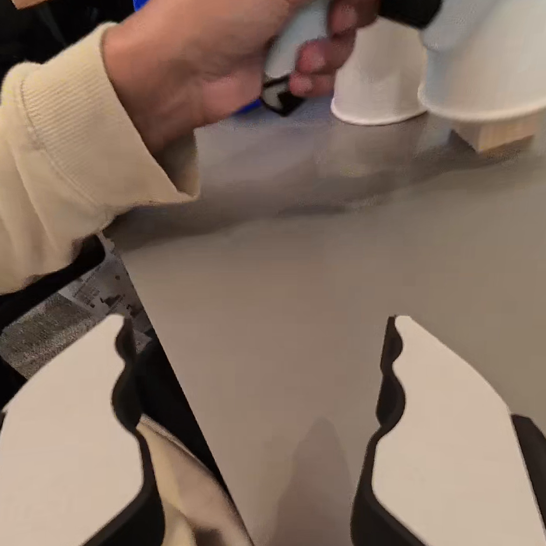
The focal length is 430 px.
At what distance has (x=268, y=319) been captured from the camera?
0.782 feet

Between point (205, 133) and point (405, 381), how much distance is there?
1.213ft

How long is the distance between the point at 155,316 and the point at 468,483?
217 millimetres

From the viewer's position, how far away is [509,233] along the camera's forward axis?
25.0 cm

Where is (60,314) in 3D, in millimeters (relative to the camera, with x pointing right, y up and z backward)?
(-732, -156, -1471)

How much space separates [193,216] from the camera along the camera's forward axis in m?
0.329

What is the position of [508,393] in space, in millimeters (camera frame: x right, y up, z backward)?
(99, -52, -179)

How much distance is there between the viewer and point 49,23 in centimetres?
79.3

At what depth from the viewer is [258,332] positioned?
23.3cm

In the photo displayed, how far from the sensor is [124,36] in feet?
0.793

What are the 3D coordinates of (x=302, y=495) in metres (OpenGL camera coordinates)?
(0.012, -0.091, -0.163)

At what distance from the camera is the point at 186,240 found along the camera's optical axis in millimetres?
307

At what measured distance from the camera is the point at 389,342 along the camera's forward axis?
0.115 metres

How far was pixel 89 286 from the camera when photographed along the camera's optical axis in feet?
2.720
